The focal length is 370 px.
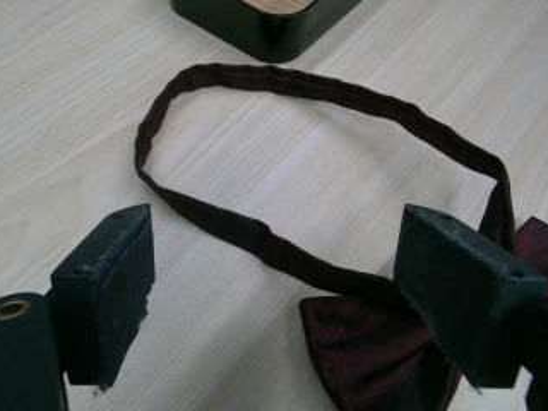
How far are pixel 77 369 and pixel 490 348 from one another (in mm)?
77

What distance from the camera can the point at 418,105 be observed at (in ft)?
0.671

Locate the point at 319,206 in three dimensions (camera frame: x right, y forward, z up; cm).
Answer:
(2.0, 17.0, 0.0)

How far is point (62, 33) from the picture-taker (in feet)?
0.692

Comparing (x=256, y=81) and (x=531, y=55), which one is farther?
(x=531, y=55)

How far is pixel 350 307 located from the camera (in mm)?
144

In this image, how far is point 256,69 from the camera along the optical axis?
0.652 feet

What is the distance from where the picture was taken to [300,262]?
15.2 centimetres

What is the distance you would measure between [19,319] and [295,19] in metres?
0.179

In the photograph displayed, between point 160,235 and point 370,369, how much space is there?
0.096m

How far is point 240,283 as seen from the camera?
0.491ft

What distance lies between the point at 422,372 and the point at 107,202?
0.465 feet

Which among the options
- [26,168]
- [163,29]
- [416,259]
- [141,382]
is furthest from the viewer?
[163,29]

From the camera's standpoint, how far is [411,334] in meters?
0.136

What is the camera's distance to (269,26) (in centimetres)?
19.0

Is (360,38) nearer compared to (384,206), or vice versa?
(384,206)

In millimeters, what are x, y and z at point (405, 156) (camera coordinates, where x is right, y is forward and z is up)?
(63, 187, 24)

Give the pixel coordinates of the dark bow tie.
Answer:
(360,343)
